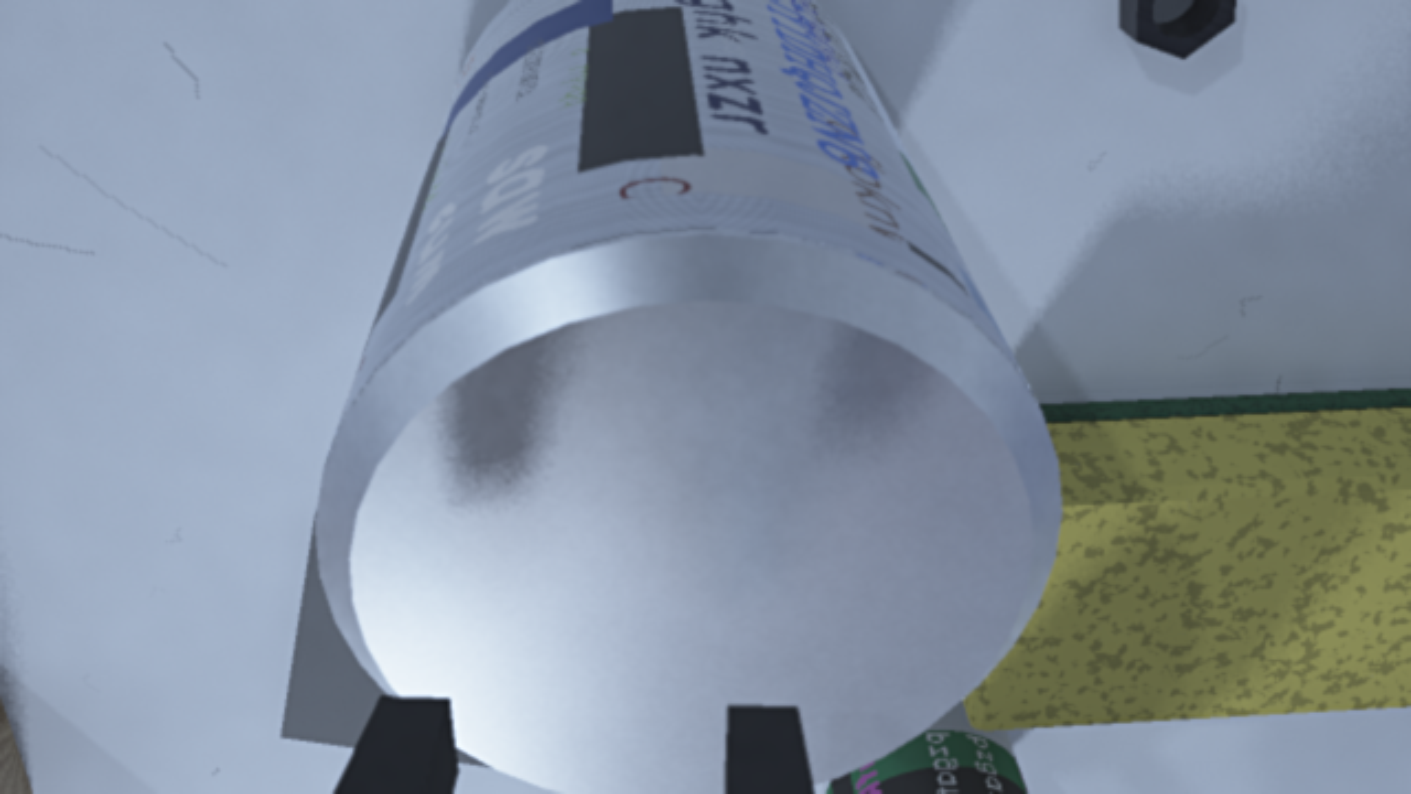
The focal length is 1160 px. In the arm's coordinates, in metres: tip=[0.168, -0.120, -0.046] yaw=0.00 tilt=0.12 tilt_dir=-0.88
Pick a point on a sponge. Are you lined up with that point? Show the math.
Sponge: at (1220, 563)
Where the gripper would land: (593, 636)
Offset right in the image ≈ 0.117 m
Offset up in the image ≈ -0.067 m (as if seen from straight overhead; perspective puts the point's pixel above the landing spot)
Image right, in the arm's axes = (cos(yaw), sin(yaw)) = (cos(0.00), sin(0.00)) = (1.000, 0.000)
Image up, in the arm's axes = (-sin(yaw), cos(yaw)) = (0.000, 1.000)
Move = offset right · image right + offset up · image up = 0.117 · (1.000, 0.000) + (-0.067) · (0.000, 1.000) = (0.117, -0.067) m
New position = tip + move = (0.168, -0.120) + (0.117, -0.067) = (0.285, -0.187) m
Distance to move = √(0.117² + (-0.067)²) = 0.135 m
Lined up (within 0.02 m)? 0.135 ≥ 0.02, so no
